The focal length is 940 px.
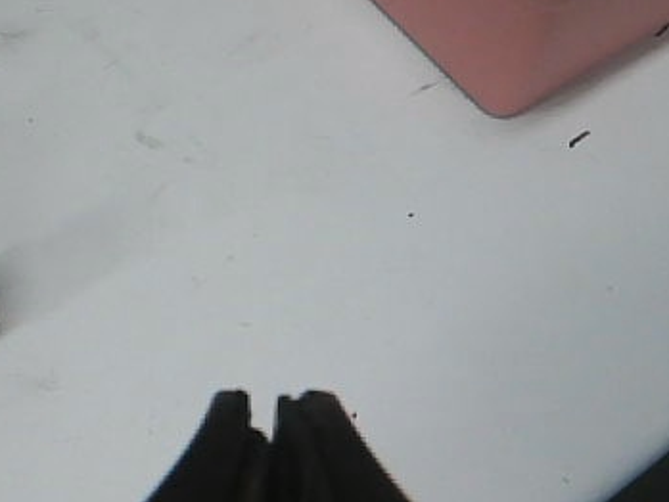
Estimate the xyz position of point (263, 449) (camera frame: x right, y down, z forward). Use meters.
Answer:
(-0.008, 0.023, 0.109)

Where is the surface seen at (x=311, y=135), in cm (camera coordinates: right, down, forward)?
(-1.2, -5.8, 47.1)

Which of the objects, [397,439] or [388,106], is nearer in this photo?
[397,439]

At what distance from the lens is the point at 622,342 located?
426 millimetres

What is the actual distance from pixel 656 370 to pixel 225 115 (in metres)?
0.236

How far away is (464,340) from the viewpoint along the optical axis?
420 mm

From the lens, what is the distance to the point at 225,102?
0.477 meters

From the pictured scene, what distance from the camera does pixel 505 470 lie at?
0.390 meters

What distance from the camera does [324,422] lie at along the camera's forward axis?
4.20 inches

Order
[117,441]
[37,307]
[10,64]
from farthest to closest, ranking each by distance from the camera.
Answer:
[10,64] > [37,307] > [117,441]

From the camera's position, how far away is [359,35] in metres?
0.508

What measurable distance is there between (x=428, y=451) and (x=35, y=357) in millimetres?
170

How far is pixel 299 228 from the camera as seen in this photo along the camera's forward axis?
1.451 ft

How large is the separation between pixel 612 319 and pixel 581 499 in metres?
0.086

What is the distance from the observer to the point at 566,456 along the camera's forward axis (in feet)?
1.298

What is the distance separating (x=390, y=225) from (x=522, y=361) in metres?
0.088

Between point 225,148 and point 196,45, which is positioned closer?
point 225,148

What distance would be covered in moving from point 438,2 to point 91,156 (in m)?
0.186

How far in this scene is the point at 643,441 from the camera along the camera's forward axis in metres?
0.403

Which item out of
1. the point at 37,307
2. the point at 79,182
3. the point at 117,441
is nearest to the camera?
the point at 117,441

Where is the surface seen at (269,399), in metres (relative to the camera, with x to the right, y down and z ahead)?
(-0.028, 0.063, 0.397)

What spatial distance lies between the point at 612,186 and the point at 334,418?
39.1 cm

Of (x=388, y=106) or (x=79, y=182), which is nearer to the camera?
(x=79, y=182)
